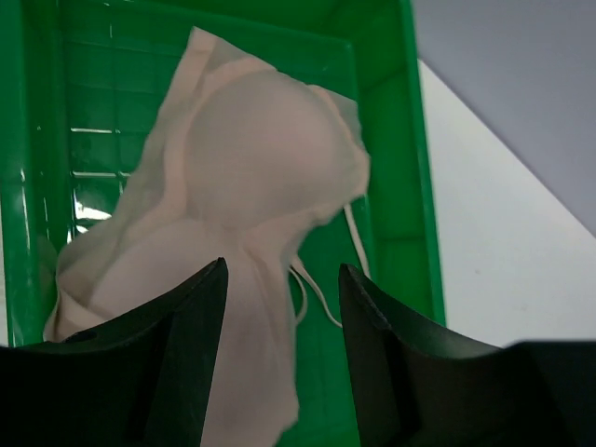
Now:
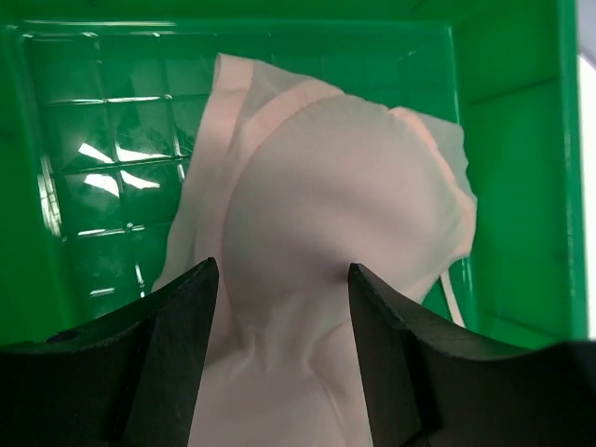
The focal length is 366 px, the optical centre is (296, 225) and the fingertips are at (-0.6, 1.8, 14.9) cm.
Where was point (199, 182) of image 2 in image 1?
[171, 110]
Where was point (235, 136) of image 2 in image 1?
[199, 83]
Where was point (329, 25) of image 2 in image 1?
[269, 27]
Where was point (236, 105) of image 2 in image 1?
[202, 62]
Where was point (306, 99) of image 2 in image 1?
[250, 68]
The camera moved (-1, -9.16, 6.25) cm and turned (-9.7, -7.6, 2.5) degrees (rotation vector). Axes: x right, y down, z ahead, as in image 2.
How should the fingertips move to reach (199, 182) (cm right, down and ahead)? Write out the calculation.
In image 1: (171, 110)
Lens distortion: small
Corrected for the turn = (171, 110) rotated by (9.7, 7.6, -2.5) degrees = (210, 48)
Disparity in y = 48 − 182 = -134 px
Pixels from centre = 48 − 225 = -177 px
Depth = (focal length × move down − pixels from centre × move ahead) ÷ disparity = (366 × (-9.16) − (-177) × 6.25) ÷ (-134) = (-3352.56 − (-1106.25)) ÷ (-134) = -2246.31 ÷ (-134) = 16.8 cm
Right of the camera = (x − centre x) × depth ÷ focal length = (199 − 296) × 16.8 ÷ 366 = -4.5 cm
Down from the camera = (y − centre y) × depth ÷ focal length = (182 − 225) × 16.8 ÷ 366 = -2.0 cm
From the fingertips = (right, down, depth) − fingertips = (-4.5, -2.0, 16.8) − (-0.6, 1.8, 14.9) = (-3.9, -3.8, 1.9) cm
Between the fingers? no
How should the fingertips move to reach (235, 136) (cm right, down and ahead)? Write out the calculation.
In image 1: (199, 83)
Lens distortion: small
Corrected for the turn = (199, 83) rotated by (9.7, 7.6, -2.5) degrees = (236, 15)
Disparity in y = 15 − 136 = -121 px
Pixels from centre = 15 − 225 = -210 px
Depth = (focal length × move down − pixels from centre × move ahead) ÷ disparity = (366 × (-9.16) − (-210) × 6.25) ÷ (-121) = (-3352.56 − (-1312.5)) ÷ (-121) = -2040.06 ÷ (-121) = 16.9 cm
Right of the camera = (x − centre x) × depth ÷ focal length = (235 − 296) × 16.9 ÷ 366 = -2.8 cm
Down from the camera = (y − centre y) × depth ÷ focal length = (136 − 225) × 16.9 ÷ 366 = -4.1 cm
From the fingertips = (right, down, depth) − fingertips = (-2.8, -4.1, 16.9) − (-0.6, 1.8, 14.9) = (-2.2, -5.9, 2.0) cm
Between the fingers? no
